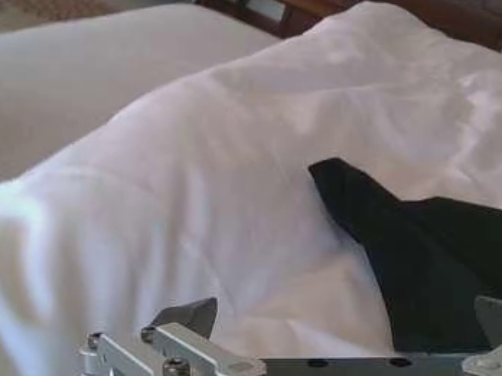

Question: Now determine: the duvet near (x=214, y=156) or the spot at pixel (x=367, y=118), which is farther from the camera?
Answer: The spot at pixel (x=367, y=118).

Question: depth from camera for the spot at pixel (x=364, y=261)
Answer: 0.355 m.

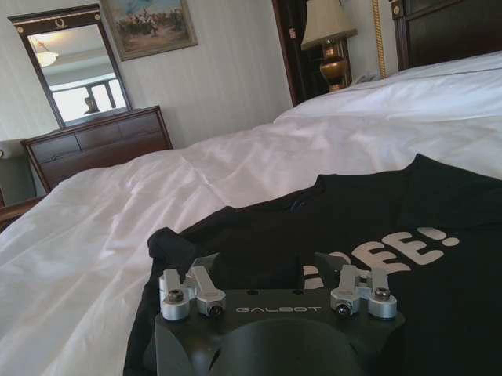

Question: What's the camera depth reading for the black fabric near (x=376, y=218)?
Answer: 0.375 m.

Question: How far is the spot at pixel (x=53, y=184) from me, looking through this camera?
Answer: 2.659 m.

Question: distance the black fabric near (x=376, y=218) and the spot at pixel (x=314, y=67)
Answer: 3.551 m.

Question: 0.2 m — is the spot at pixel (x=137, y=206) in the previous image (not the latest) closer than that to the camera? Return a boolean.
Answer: False

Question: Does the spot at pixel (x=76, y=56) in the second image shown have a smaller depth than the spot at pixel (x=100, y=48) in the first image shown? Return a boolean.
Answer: False

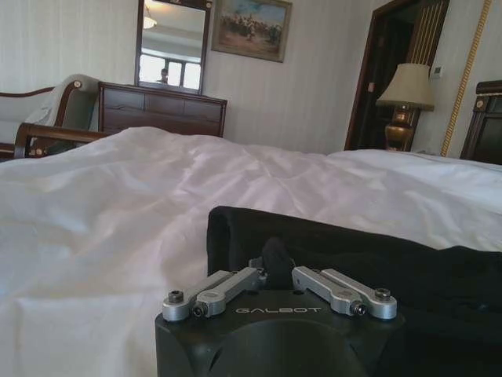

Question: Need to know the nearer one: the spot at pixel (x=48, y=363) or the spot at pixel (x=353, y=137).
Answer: The spot at pixel (x=48, y=363).

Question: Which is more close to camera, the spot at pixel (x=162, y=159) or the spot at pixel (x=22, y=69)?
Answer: The spot at pixel (x=162, y=159).

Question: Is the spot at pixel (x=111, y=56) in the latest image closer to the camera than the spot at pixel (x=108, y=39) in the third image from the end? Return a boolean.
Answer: False

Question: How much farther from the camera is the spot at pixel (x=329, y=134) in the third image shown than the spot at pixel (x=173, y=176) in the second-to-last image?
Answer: 2.923 m.

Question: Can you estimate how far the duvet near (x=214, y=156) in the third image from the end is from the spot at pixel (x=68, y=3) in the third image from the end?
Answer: 2.650 m.

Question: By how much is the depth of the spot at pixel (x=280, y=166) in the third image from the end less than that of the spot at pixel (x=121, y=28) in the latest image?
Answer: 2.667 m.

